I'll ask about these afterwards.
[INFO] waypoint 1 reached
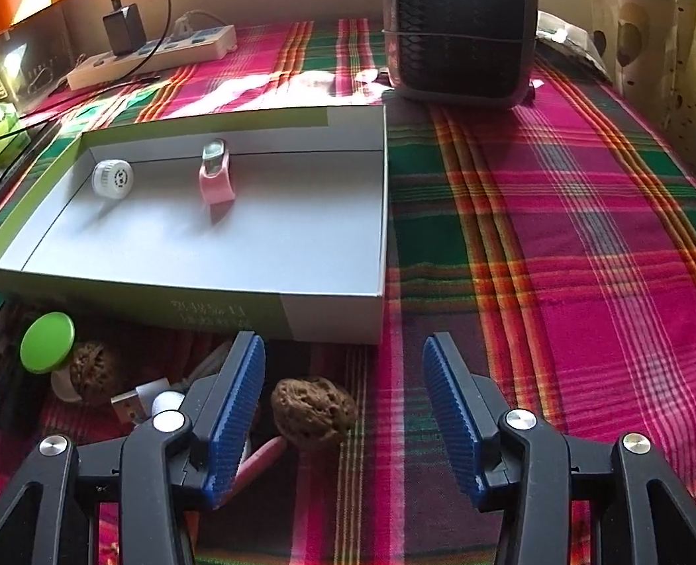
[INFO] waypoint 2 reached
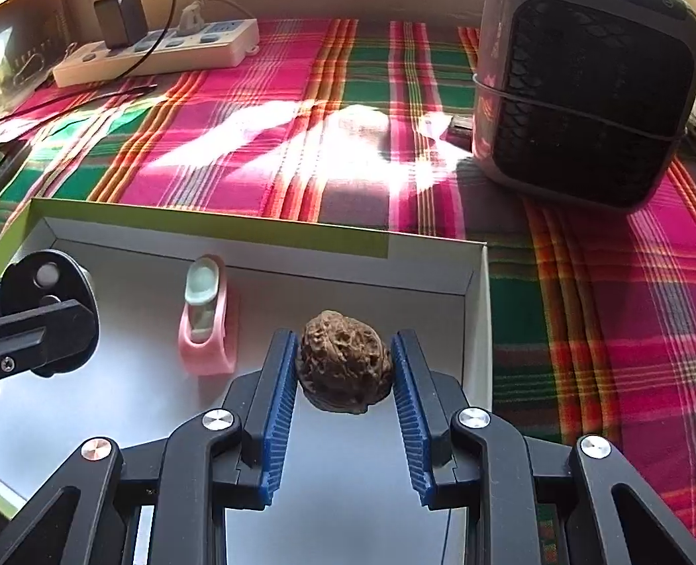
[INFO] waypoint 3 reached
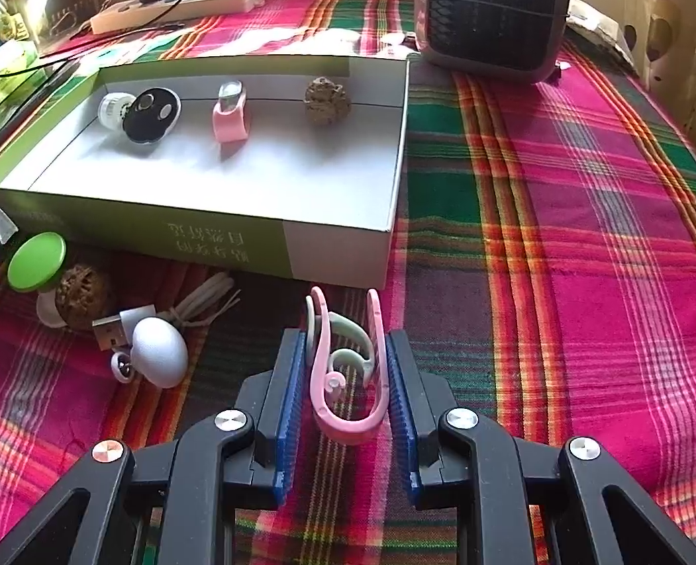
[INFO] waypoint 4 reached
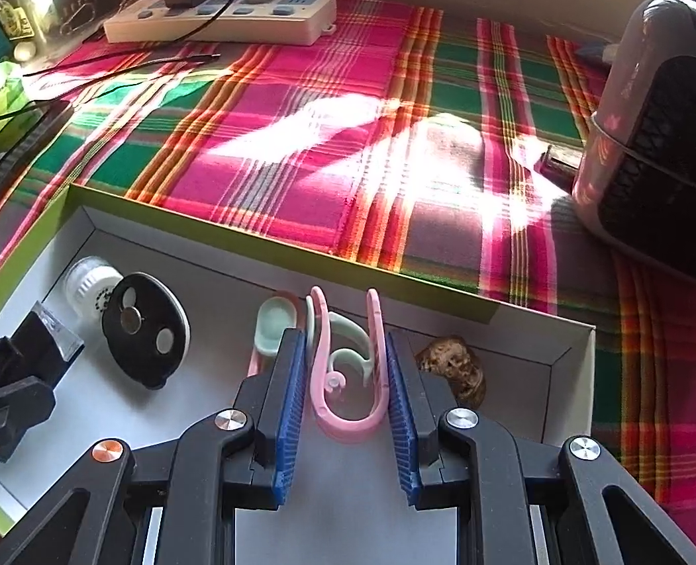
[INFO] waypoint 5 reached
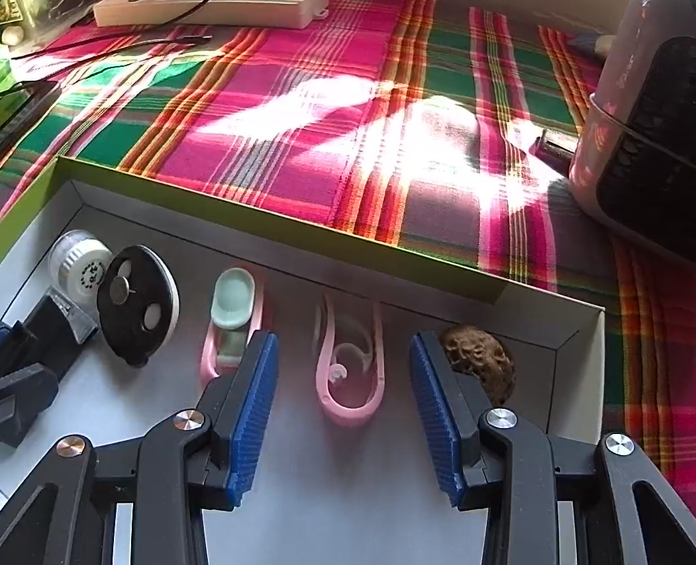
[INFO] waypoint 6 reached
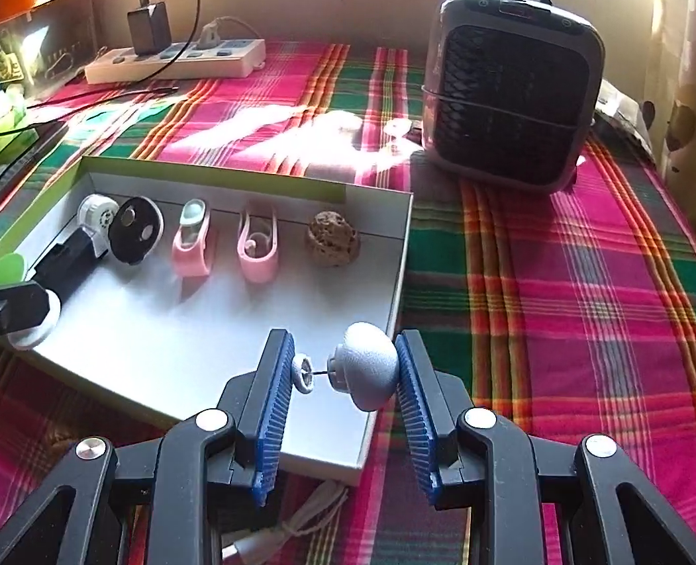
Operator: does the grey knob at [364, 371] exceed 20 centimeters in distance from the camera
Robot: No.
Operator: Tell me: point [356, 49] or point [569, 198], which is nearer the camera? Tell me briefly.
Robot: Point [569, 198], it seems.
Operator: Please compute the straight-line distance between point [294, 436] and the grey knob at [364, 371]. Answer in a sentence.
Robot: I'd say 7.9 centimeters.
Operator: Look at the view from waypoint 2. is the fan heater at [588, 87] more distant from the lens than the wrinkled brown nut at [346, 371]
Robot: Yes.
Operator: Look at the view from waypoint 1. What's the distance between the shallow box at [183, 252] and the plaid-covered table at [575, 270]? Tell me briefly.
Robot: Close to 21.5 centimeters.
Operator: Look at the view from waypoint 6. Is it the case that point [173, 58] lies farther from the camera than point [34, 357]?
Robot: Yes.
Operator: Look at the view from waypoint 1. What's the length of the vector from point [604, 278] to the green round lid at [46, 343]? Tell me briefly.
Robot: approx 27.7 centimeters
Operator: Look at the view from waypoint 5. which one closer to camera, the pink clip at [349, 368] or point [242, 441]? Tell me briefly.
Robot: Should be point [242, 441].
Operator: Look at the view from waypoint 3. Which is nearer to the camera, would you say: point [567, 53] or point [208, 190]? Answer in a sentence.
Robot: Point [208, 190] is nearer the lens.
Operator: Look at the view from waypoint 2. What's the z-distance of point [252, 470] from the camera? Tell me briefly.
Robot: About 7.3 centimeters.
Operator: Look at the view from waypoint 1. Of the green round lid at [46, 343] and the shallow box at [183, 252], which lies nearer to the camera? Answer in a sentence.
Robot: That would be the green round lid.
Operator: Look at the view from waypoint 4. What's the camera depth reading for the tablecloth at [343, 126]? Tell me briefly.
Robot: Maybe 23.8 centimeters.
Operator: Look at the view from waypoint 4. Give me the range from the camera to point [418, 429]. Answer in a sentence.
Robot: The depth is 8.0 centimeters.
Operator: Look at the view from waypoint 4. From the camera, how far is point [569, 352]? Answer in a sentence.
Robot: It's 13.8 centimeters away.
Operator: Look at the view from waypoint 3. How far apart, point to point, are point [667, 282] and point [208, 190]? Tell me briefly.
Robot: About 25.0 centimeters apart.
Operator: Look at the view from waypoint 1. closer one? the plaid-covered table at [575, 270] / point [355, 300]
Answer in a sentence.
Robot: The closer one is point [355, 300].
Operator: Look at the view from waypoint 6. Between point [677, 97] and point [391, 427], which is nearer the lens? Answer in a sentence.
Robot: Point [391, 427] is nearer the lens.
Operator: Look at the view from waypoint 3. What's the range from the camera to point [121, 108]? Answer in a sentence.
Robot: It's about 22.8 centimeters away.
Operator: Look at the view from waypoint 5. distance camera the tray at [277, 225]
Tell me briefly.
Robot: 14.1 centimeters from the camera.
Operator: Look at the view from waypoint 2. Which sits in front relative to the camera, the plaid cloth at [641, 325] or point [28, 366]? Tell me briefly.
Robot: Point [28, 366], it seems.
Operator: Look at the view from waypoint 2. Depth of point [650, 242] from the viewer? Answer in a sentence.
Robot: It's about 19.4 centimeters away.
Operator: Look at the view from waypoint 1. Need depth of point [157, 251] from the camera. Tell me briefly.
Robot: 21.9 centimeters from the camera.
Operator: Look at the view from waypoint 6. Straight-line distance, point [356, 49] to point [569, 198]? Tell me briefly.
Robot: Around 35.3 centimeters, point to point.
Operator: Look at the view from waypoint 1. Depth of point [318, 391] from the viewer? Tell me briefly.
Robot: 13.7 centimeters, roughly.
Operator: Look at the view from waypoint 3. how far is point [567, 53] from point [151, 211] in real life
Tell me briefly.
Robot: Approximately 42.3 centimeters.
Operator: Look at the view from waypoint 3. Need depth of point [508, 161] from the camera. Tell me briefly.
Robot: Around 21.7 centimeters.
